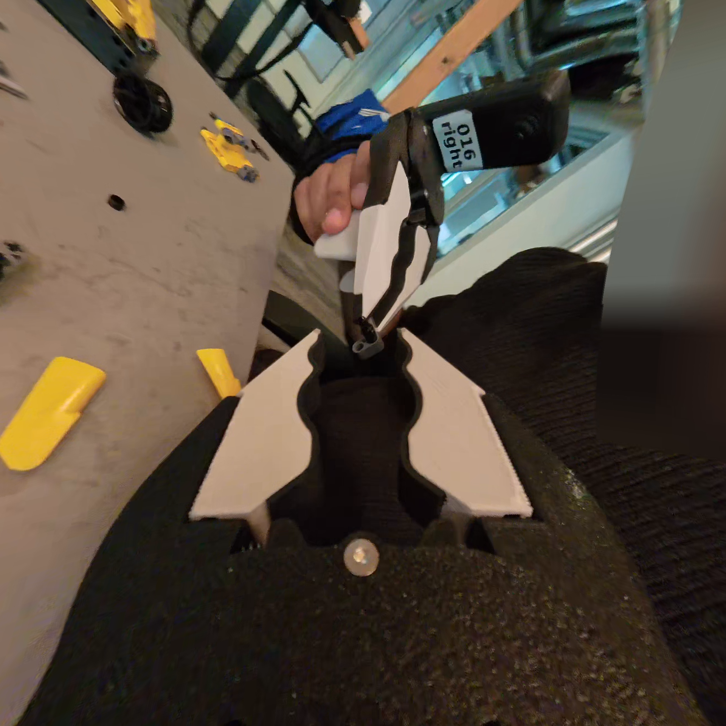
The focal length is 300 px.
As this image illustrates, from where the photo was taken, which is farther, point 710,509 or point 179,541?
point 710,509

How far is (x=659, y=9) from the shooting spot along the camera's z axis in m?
1.692

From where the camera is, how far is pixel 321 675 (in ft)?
0.131

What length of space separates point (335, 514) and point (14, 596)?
135mm

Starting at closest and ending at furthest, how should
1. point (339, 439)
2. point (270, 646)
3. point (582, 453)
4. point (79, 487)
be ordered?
1. point (270, 646)
2. point (79, 487)
3. point (582, 453)
4. point (339, 439)

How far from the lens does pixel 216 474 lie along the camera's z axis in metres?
0.070

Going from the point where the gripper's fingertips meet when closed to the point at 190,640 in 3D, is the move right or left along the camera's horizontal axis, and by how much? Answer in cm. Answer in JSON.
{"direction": "left", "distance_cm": 2.4}

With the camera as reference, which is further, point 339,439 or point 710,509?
point 339,439

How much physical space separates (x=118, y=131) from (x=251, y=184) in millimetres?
154

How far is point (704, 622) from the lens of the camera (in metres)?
0.119

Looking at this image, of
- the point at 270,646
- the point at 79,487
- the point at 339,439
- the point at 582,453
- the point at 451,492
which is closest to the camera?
the point at 270,646

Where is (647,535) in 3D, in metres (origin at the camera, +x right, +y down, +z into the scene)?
(0.130, 0.079, 0.139)

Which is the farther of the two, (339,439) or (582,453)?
(339,439)

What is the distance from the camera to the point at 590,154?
248.6cm

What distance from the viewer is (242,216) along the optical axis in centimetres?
28.2

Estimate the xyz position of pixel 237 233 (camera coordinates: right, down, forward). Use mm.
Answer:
(-107, -109, 258)

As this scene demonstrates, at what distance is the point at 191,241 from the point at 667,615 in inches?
12.28

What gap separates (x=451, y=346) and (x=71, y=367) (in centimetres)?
24.1

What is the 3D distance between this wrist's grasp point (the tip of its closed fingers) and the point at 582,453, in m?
0.140

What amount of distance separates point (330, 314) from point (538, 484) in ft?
7.348

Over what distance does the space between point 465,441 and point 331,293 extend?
2490mm

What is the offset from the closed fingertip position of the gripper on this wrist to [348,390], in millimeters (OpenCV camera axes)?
(-13, 39, 122)

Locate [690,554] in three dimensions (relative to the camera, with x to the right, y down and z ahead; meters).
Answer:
(0.139, 0.081, 0.129)

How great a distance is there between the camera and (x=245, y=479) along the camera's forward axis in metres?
0.069

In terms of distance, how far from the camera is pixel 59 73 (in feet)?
0.616

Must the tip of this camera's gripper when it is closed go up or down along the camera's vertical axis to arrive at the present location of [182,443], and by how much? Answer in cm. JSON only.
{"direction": "down", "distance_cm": 3.5}

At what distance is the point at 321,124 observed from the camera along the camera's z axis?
2.008 meters
